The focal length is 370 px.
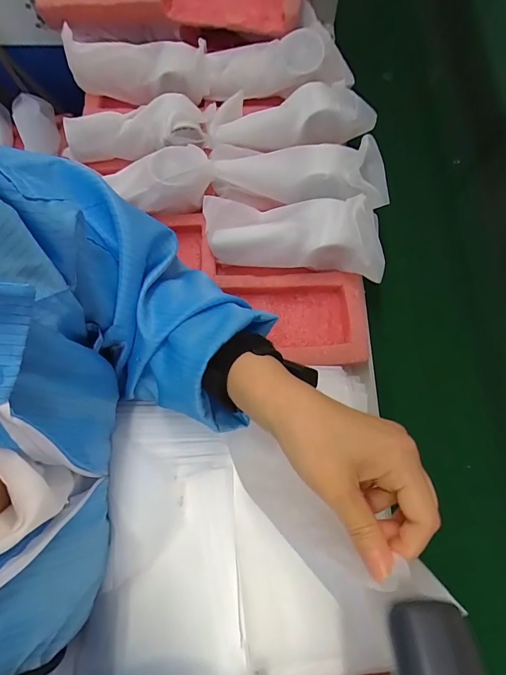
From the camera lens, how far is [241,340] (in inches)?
11.15

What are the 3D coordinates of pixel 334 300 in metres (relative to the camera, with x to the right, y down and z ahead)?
(0.091, -0.041, 0.411)

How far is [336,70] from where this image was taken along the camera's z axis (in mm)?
421

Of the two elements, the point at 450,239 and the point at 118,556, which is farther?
the point at 450,239

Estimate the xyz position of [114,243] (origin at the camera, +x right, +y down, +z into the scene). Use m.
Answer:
(-0.120, -0.081, 0.320)

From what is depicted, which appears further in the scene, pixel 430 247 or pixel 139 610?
pixel 430 247

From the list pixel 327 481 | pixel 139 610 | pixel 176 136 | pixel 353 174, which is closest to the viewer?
pixel 327 481

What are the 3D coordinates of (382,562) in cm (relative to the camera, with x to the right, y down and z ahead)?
(7.7, 13.3, 22.0)

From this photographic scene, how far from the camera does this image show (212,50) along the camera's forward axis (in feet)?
1.434

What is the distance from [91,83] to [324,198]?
12.63 inches

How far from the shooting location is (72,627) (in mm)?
261

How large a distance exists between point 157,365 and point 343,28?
0.556 metres

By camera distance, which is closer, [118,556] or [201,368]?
[201,368]

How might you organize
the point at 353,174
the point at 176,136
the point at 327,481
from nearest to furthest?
1. the point at 327,481
2. the point at 353,174
3. the point at 176,136

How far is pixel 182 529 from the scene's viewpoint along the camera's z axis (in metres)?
0.317

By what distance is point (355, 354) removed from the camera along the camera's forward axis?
377 millimetres

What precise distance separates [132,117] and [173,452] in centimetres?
36.2

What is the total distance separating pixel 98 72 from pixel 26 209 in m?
0.317

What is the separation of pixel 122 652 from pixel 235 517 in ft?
0.437

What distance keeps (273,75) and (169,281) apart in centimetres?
28.9

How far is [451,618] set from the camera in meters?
0.186

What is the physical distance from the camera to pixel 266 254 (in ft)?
1.296

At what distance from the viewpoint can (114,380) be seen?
0.326 meters
